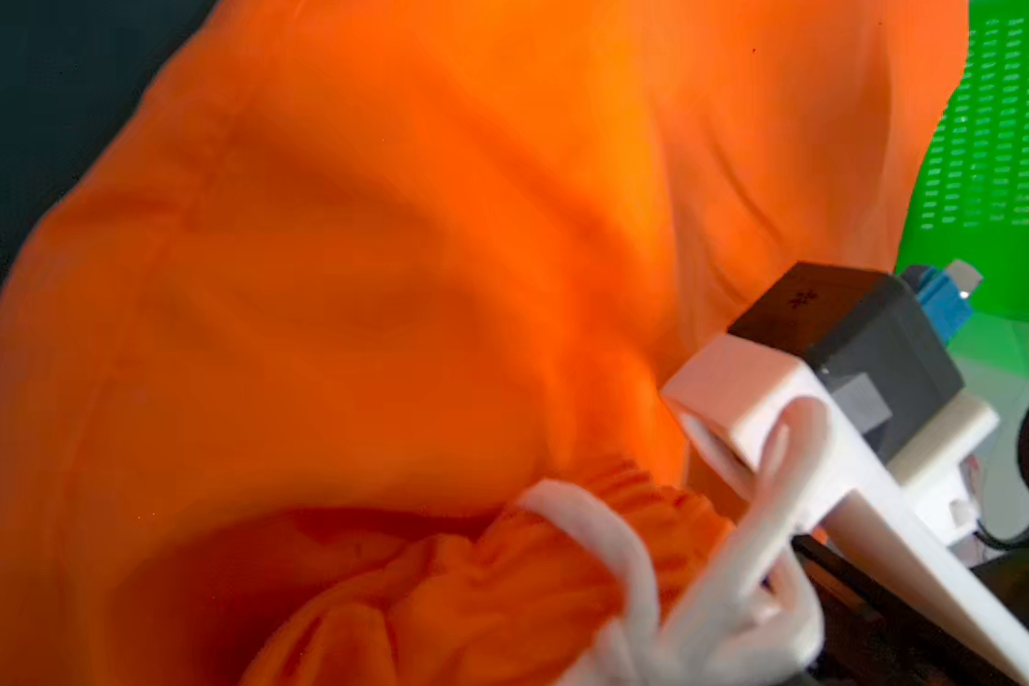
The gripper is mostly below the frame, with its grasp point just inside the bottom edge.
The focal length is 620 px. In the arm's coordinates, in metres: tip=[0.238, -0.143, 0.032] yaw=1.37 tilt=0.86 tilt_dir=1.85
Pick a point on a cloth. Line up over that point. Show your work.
Cloth: at (567, 77)
Spot straight below the gripper: (465, 653)
Offset right in the picture ~ 0.036 m
Offset up in the picture ~ 0.087 m
Picture right, in the arm's axes = (cos(yaw), sin(yaw)) = (cos(1.37), sin(1.37)) = (0.199, 0.980)
Picture up, in the arm's axes = (-sin(yaw), cos(yaw)) = (-0.980, 0.199)
Move = offset right * picture right + offset up * picture up = 0.036 * (0.199, 0.980) + 0.087 * (-0.980, 0.199) = (-0.078, 0.053) m
Target = tip + move = (0.238, -0.143) + (-0.078, 0.053) = (0.160, -0.090) m
Length of the move = sqrt((-0.078)**2 + 0.053**2) = 0.094 m
Lined up before the move (within 0.02 m)? 0.094 >= 0.02, so no
